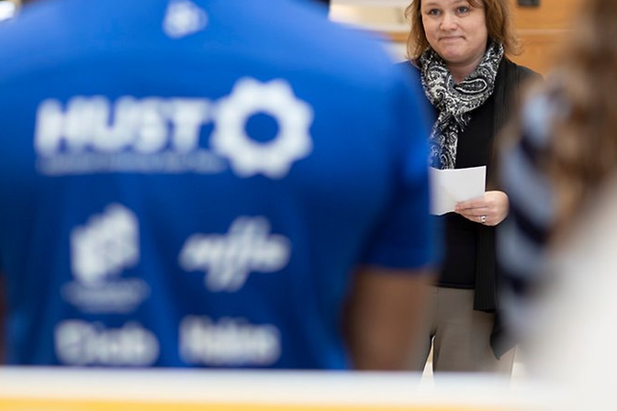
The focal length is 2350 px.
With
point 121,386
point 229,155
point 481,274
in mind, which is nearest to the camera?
point 121,386

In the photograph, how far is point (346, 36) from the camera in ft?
7.71

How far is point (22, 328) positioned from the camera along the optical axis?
2.35 metres

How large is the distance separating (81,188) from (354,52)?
303mm

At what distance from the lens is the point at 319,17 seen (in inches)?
93.4

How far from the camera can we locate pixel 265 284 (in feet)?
7.42

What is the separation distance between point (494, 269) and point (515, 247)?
13.7ft

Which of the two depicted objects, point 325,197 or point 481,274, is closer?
point 325,197

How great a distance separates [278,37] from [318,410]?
541 mm

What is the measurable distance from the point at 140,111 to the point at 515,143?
37 centimetres

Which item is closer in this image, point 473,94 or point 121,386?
point 121,386

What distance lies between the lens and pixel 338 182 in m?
2.26

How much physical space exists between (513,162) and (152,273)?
0.38 m

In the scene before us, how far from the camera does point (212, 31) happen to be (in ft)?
7.51

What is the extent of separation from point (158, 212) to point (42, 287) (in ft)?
0.54

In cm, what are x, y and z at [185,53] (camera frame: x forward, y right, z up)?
(226, -12, 15)

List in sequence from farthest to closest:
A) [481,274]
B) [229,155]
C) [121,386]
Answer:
[481,274], [229,155], [121,386]

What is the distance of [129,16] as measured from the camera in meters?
2.30

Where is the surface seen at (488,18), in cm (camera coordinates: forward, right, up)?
(657, 51, 52)

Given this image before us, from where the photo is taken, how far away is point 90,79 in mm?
2237

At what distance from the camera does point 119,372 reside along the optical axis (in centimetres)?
191

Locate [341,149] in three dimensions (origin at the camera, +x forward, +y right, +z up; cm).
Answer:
(225, 3, 5)
